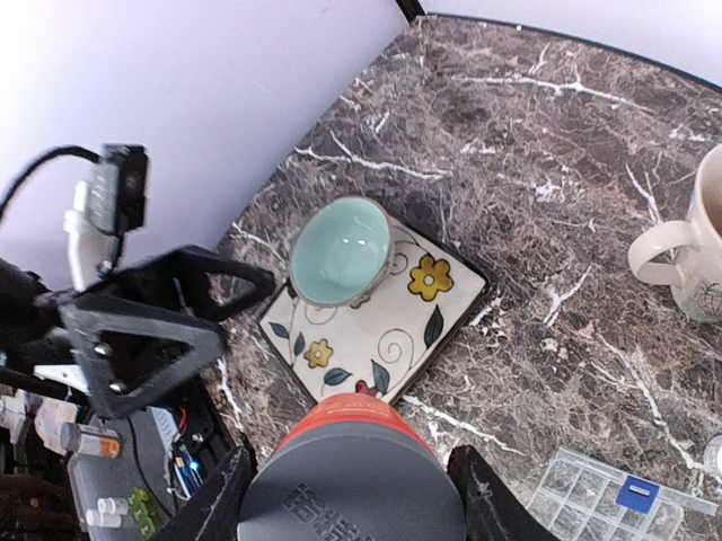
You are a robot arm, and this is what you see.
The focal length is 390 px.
The range from the camera to the spot at pixel (678, 319) is 24.8 cm.
The extra depth of the spot at pixel (377, 69) over the spot at pixel (372, 264) is 19.4 cm.
The image puts the spot at pixel (445, 89) at a depth of 49.2 cm.
Looking at the spot at pixel (51, 318) and the spot at pixel (46, 244), what sits nearer the lens is the spot at pixel (51, 318).
